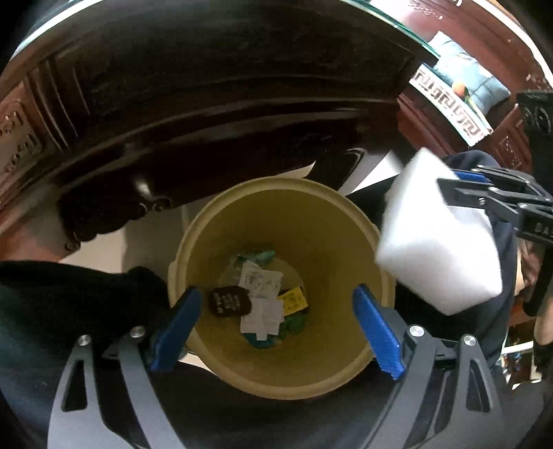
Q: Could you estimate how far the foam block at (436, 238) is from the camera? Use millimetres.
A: Maybe 73 mm.
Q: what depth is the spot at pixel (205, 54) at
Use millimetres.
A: The spot at pixel (205, 54) sits about 123 mm away.
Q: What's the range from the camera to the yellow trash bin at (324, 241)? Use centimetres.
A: It's 37.2 cm away.
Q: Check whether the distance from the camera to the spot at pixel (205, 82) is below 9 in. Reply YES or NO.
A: YES
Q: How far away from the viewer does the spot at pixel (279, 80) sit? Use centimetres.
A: That's 18.4 cm.
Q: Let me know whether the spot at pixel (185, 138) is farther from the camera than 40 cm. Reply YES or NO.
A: NO
